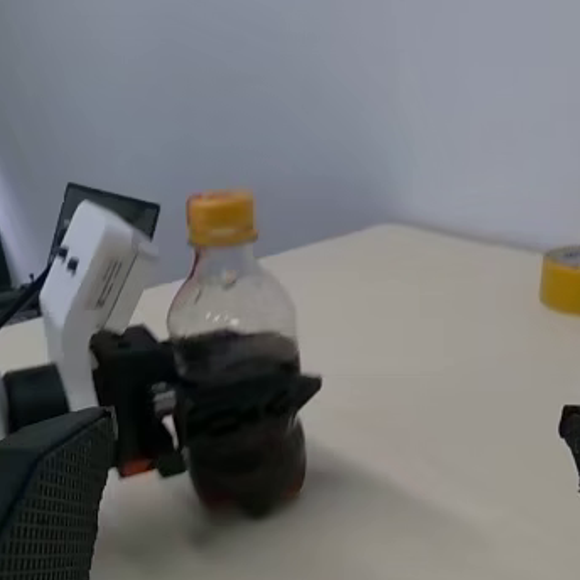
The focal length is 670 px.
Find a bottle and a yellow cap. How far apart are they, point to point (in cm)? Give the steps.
Bottle: at (233, 312), depth ≈ 31.0 cm
Yellow cap: at (218, 213), depth ≈ 31.0 cm
Difference in the image plane ≈ 4.7 cm
Depth difference = 31.0 - 31.0 = 0.0 cm
Distance = √(difference in the image plane² + depth difference²) = √(4.7² + 0.0²) = 4.7 cm
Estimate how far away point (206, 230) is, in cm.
31.3
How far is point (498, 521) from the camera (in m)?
0.324
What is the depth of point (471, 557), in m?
0.301
